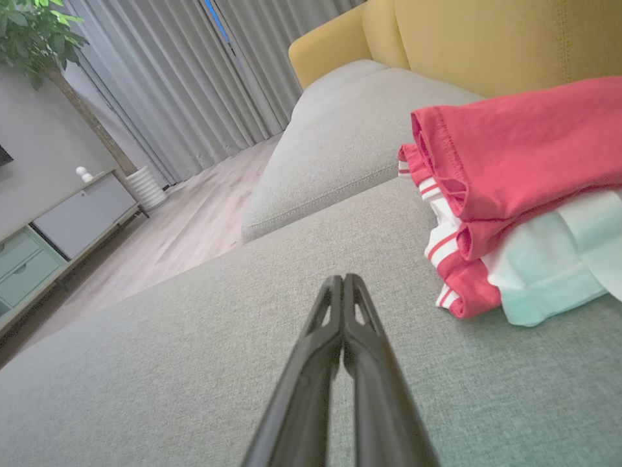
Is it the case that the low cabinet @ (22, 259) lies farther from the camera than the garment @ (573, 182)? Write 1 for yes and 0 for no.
1
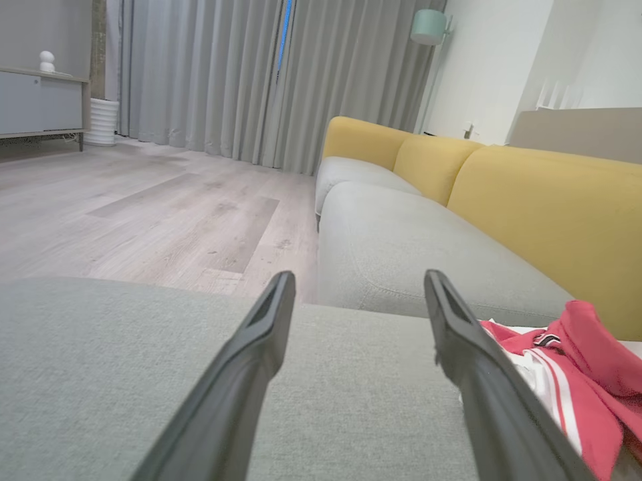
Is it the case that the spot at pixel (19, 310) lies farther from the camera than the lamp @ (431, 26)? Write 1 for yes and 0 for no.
0
